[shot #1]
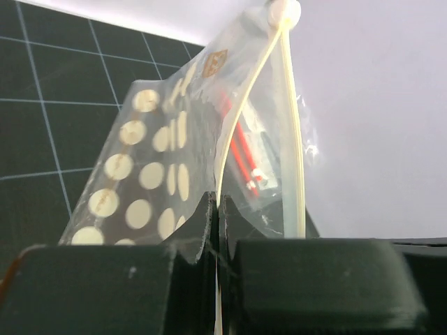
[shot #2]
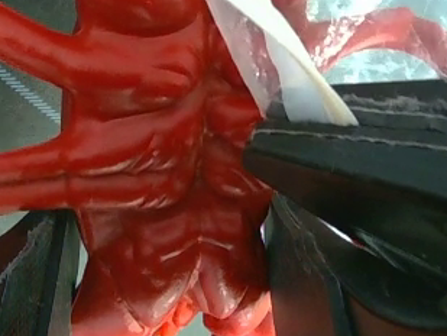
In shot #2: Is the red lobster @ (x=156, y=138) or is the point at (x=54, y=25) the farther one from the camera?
the point at (x=54, y=25)
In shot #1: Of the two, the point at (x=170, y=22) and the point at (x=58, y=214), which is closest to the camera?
the point at (x=58, y=214)
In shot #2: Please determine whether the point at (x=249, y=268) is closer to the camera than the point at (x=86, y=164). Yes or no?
no
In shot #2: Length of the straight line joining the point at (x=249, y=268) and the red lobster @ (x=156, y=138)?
4 cm
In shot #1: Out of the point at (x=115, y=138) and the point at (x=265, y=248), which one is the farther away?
the point at (x=115, y=138)
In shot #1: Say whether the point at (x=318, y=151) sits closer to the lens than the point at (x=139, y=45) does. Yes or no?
no
